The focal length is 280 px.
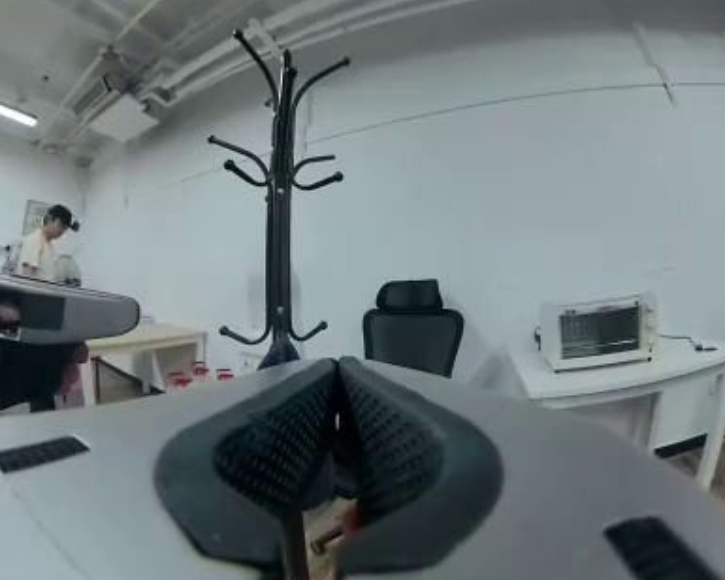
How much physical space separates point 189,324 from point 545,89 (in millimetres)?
3260

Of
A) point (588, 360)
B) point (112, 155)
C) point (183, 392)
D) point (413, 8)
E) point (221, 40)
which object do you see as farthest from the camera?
point (112, 155)

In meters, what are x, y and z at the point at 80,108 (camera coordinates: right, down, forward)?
(-3.032, -1.745, 1.770)

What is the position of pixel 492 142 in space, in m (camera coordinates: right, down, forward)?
(0.788, -0.829, 1.455)

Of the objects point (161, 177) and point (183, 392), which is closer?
point (183, 392)

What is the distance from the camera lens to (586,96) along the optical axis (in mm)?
1227

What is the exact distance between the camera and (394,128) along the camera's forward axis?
164.5cm

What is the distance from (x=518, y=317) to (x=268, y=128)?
2.211 metres

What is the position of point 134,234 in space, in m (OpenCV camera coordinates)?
(-2.595, -0.509, 2.640)

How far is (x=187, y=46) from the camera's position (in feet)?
5.440

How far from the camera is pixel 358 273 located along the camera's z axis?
1.785 meters

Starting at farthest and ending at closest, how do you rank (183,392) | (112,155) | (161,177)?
(112,155), (161,177), (183,392)

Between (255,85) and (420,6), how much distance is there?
5.276 feet

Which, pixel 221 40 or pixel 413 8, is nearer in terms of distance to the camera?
pixel 413 8

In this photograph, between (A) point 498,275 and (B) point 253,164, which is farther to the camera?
(B) point 253,164

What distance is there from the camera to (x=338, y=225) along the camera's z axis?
181.4 centimetres

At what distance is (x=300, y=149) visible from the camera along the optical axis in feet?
6.193

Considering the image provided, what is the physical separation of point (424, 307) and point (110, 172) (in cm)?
444.7

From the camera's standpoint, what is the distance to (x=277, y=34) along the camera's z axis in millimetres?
1396

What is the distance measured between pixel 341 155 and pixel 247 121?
3.399ft

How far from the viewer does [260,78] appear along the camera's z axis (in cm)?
198.3

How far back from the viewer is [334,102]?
5.848 feet

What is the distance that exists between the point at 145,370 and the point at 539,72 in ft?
14.098
